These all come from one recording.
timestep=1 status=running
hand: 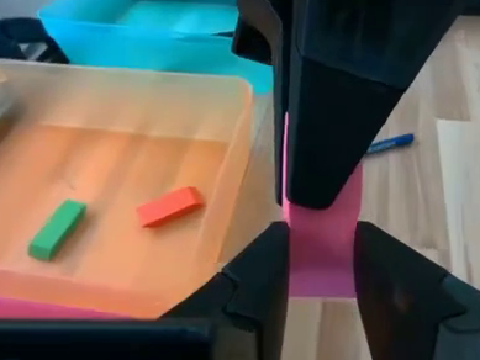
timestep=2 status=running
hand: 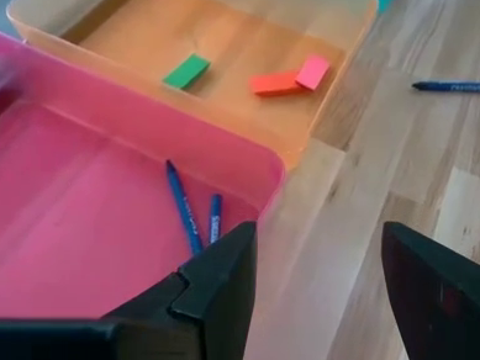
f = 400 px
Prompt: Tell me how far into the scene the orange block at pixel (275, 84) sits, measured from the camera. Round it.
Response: approximately 0.36 metres

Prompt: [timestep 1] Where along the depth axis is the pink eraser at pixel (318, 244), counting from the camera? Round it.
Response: approximately 0.10 metres

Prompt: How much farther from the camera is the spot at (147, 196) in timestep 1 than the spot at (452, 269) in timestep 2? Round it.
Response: 0.27 metres

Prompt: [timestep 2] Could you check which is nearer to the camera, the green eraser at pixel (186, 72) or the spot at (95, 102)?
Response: the spot at (95, 102)

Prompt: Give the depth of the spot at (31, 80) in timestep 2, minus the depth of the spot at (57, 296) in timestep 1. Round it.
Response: 0.05 metres

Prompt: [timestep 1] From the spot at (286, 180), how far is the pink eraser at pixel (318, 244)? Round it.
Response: approximately 0.02 metres

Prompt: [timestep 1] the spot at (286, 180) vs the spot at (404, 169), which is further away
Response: the spot at (404, 169)

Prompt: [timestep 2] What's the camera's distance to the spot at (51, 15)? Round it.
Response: approximately 0.36 metres

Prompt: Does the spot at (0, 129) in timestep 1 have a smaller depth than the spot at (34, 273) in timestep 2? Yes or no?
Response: no

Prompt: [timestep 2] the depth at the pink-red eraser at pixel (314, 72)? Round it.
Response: approximately 0.36 metres

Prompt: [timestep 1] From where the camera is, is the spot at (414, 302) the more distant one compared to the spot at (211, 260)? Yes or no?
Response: no

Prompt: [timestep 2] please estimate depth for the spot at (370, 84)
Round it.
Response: approximately 0.37 metres

